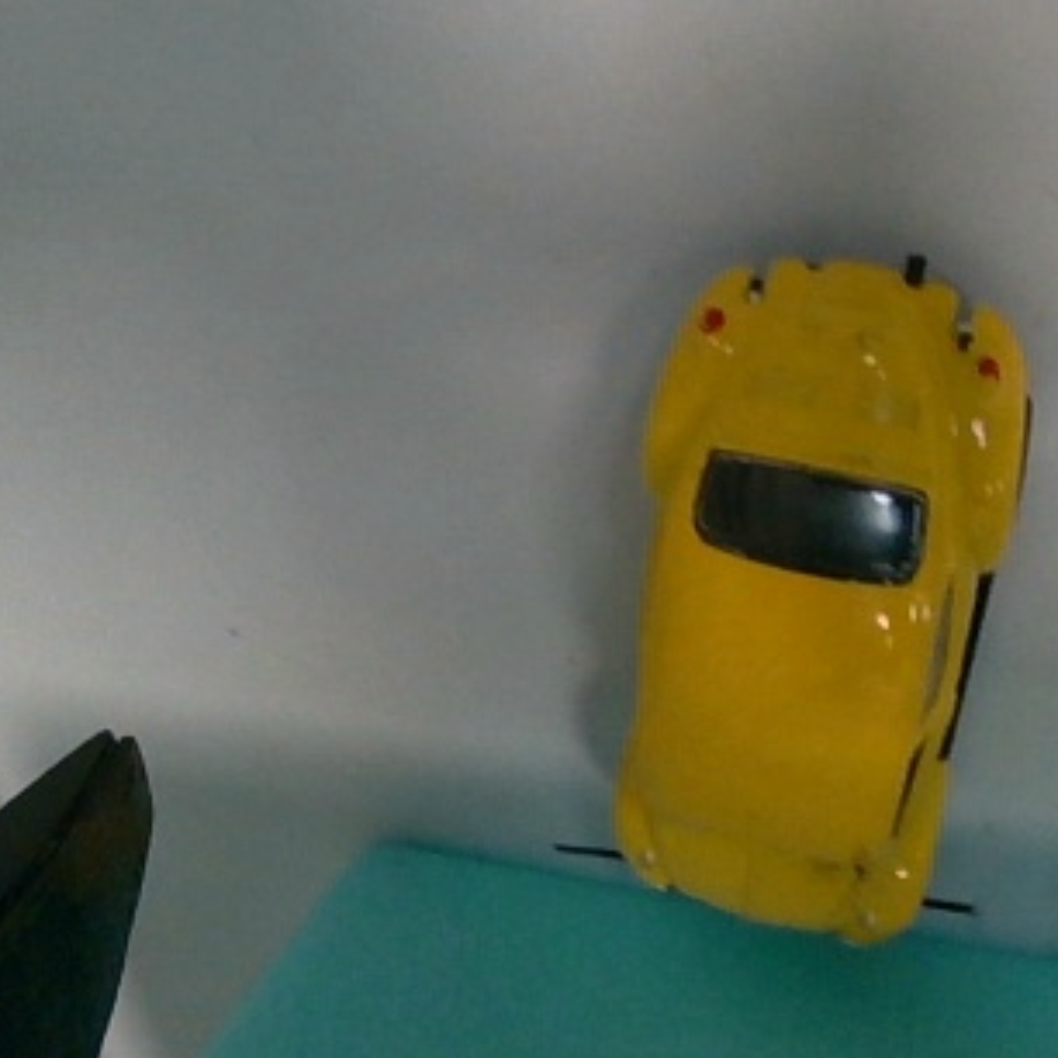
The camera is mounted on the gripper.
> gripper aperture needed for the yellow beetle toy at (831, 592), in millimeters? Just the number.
41
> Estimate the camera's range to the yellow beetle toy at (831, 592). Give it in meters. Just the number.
0.154
